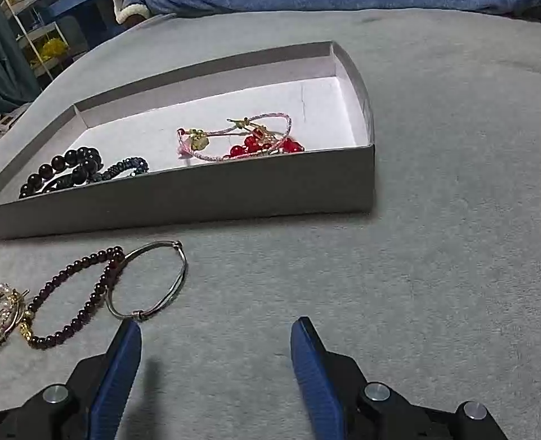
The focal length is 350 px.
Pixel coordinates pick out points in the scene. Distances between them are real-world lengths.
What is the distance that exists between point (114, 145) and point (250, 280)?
219 mm

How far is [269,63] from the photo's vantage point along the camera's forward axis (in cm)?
29.9

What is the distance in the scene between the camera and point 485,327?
11.2 centimetres

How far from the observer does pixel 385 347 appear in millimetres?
116

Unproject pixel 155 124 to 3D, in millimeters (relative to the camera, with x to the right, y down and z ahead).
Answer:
(-106, -92, 304)

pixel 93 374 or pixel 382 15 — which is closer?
pixel 93 374

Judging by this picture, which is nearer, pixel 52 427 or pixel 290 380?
pixel 52 427

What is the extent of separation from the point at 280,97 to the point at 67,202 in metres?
0.192

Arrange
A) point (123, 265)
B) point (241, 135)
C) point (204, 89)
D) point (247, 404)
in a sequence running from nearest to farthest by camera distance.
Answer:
1. point (247, 404)
2. point (123, 265)
3. point (241, 135)
4. point (204, 89)

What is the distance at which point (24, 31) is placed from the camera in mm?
1490

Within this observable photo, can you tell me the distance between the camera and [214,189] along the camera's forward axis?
0.167 m

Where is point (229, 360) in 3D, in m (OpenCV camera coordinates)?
(-0.014, 0.053, 0.123)

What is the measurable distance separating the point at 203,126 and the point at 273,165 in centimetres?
14.3

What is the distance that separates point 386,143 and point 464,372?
152 millimetres

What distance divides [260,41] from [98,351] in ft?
1.609

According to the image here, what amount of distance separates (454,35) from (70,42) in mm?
2232

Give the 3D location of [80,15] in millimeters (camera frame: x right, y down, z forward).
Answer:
(-978, -1156, 1441)

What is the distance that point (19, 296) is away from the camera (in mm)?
165

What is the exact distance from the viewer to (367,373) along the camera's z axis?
0.361 ft

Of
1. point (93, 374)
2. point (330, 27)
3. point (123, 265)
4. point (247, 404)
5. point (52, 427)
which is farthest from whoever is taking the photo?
point (330, 27)

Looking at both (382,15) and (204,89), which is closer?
(204,89)

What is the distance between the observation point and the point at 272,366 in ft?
0.388

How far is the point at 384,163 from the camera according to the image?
19.8 cm
